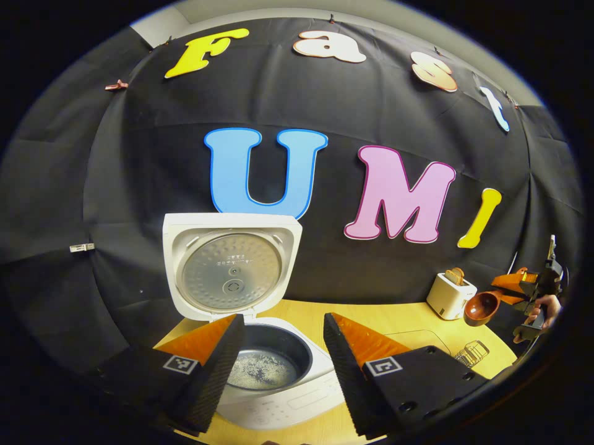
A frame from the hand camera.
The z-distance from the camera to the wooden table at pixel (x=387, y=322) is 59 cm.
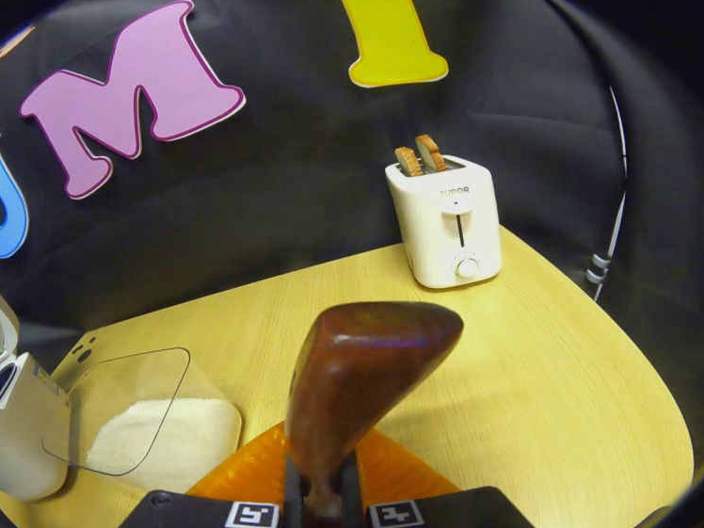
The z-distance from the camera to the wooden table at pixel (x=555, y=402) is 19 cm.
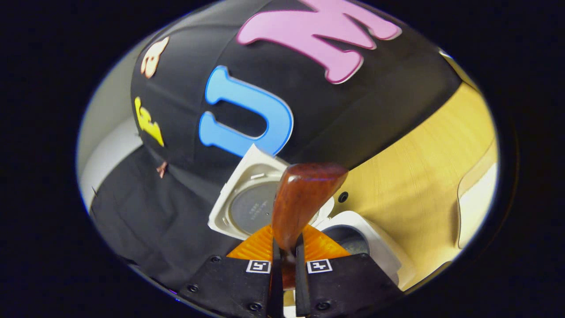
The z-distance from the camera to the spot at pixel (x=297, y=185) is 7 cm.
